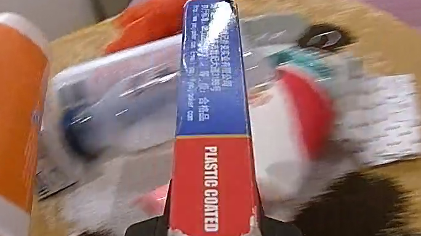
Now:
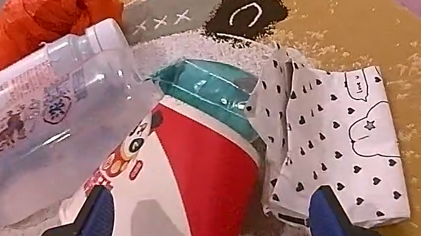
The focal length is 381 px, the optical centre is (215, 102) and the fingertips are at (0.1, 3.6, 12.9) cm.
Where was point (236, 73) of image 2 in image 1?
[325, 61]
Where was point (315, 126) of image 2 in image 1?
[368, 101]
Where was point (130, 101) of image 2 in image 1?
[256, 68]
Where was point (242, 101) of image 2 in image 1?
[327, 75]
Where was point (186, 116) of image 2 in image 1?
[298, 74]
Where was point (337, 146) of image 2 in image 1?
[380, 114]
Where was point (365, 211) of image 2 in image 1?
[398, 148]
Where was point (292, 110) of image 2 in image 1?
[355, 89]
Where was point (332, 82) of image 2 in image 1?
[380, 80]
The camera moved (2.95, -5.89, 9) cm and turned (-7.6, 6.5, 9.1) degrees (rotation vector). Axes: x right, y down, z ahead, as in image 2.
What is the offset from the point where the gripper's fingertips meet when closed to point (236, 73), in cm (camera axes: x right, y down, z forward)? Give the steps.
Same point in image 1: (325, 61)
Lens distortion: small
With the camera's turn undone = (325, 61) rotated by (7.6, -6.5, -9.1) degrees = (270, -3)
Shift in y = -3 - 73 = -76 px
Pixels from centre = -3 - 102 = -105 px
Depth = (focal length * move down - pixels from centre * move ahead) / shift = (381 * (-5.89) - (-105) * 9) / (-76) = (-2244.09 - (-945)) / (-76) = -1299.09 / (-76) = 17.1 cm
Right of the camera = (x - centre x) * depth / focal length = (236 - 215) * 17.1 / 381 = 0.9 cm
Down from the camera = (y - centre y) * depth / focal length = (73 - 102) * 17.1 / 381 = -1.3 cm
Offset = (right, down, depth) - fingertips = (0.9, -1.3, 17.1) - (0.1, 3.6, 12.9) = (0.8, -4.9, 4.2) cm
Between the fingers? no
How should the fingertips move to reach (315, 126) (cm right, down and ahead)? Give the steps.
Same point in image 1: (368, 101)
Lens distortion: large, but it mostly cancels out here
With the camera's turn undone = (368, 101) rotated by (7.6, -6.5, -9.1) degrees = (316, 31)
Shift in y = 31 - 126 = -95 px
Pixels from centre = 31 - 102 = -71 px
Depth = (focal length * move down - pixels from centre * move ahead) / shift = (381 * (-5.89) - (-71) * 9) / (-95) = (-2244.09 - (-639)) / (-95) = -1605.09 / (-95) = 16.9 cm
Right of the camera = (x - centre x) * depth / focal length = (315 - 215) * 16.9 / 381 = 4.4 cm
Down from the camera = (y - centre y) * depth / focal length = (126 - 102) * 16.9 / 381 = 1.1 cm
Offset = (right, down, depth) - fingertips = (4.4, 1.1, 16.9) - (0.1, 3.6, 12.9) = (4.3, -2.5, 4.0) cm
Between the fingers? no
